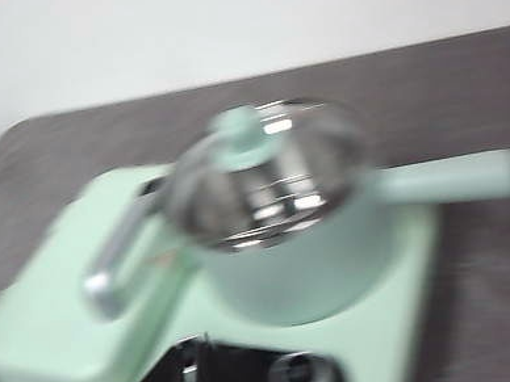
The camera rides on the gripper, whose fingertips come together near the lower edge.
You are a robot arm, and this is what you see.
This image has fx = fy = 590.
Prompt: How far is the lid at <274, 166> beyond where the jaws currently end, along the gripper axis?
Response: Roughly 11.8 inches

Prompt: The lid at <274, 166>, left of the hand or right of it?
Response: Right

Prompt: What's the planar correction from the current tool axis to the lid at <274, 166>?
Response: Right: 2.4 inches, then down: 1.6 inches

